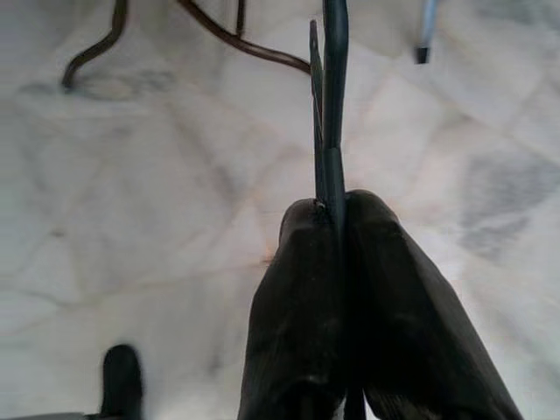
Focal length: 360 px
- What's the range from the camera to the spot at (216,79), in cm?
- ~81.1 centimetres
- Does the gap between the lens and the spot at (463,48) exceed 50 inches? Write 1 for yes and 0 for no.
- 0
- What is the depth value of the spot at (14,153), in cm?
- ~82.5 centimetres
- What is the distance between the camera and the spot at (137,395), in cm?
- ~61.3 centimetres
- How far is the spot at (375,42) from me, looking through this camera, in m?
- ~0.803 metres
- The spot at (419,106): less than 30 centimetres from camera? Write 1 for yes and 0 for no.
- 0
